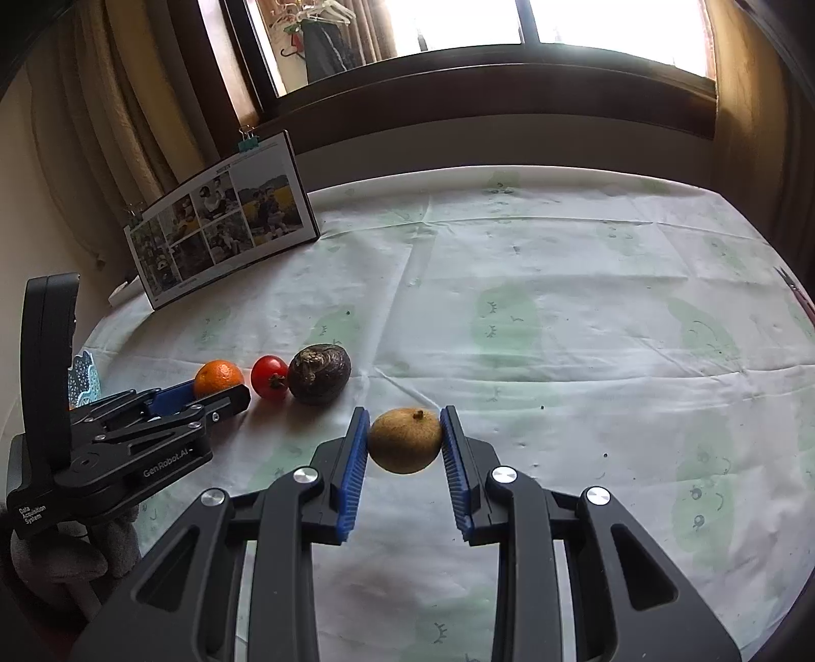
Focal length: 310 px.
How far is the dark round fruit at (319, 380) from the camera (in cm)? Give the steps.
Real size ≈ 3.6 cm
Opposite edges: (319, 344), (319, 404)
Size in the image = 404 − 344 = 60 px
Distance from the camera = focal length × real size ÷ size in the image = 310 × 3.6 ÷ 60 = 18.6 cm
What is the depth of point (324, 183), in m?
0.687
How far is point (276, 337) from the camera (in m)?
0.237
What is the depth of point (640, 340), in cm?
15.4
